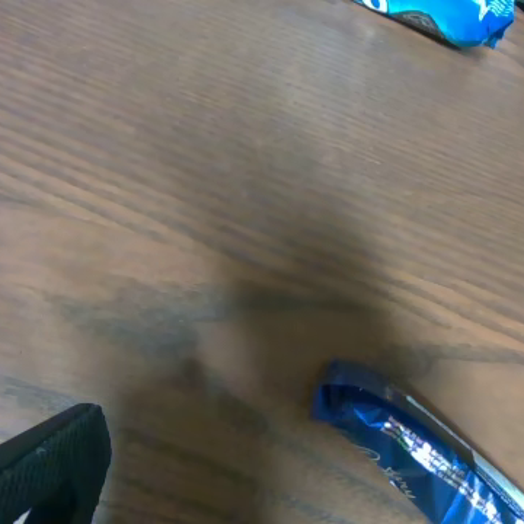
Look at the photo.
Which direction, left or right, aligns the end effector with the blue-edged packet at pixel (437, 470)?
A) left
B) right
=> B
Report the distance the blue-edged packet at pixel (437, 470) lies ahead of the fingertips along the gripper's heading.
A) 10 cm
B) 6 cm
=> B
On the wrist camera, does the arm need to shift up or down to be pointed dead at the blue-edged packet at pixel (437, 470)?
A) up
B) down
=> B
